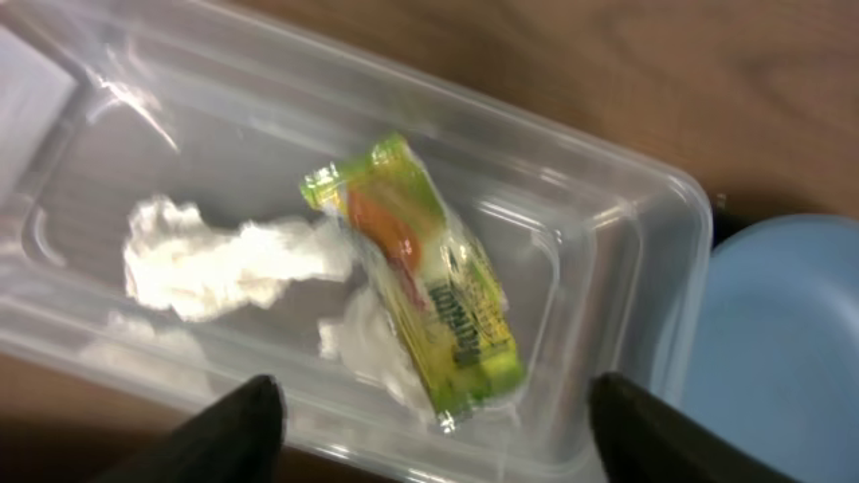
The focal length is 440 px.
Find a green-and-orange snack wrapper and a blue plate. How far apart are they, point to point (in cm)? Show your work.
Green-and-orange snack wrapper: pixel (431, 274), depth ≈ 19.7 cm
Blue plate: pixel (771, 395), depth ≈ 26.4 cm
Offset across the image ≈ 22.2 cm
Depth offset = 26.4 - 19.7 = 6.7 cm
Total distance = √(offset across the image² + depth offset²) = √(22.2² + 6.7²) = 23.2 cm
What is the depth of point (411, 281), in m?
0.196
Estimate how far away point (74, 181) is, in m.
0.240
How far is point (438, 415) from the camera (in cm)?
17.6
